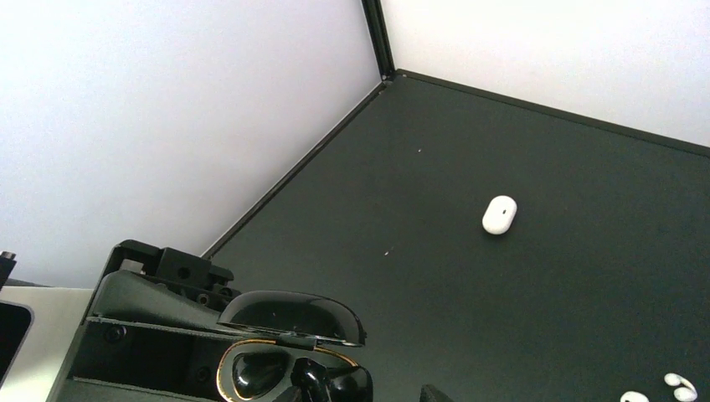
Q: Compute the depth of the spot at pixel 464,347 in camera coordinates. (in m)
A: Around 0.472 m
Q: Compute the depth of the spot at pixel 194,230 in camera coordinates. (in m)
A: Around 0.726 m
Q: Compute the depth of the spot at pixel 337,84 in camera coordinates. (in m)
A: Around 0.840 m
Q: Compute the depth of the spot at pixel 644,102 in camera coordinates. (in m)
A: Around 0.567 m
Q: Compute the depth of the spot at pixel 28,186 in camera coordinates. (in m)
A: Around 0.503 m
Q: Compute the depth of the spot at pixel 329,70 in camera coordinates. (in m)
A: Around 0.807 m
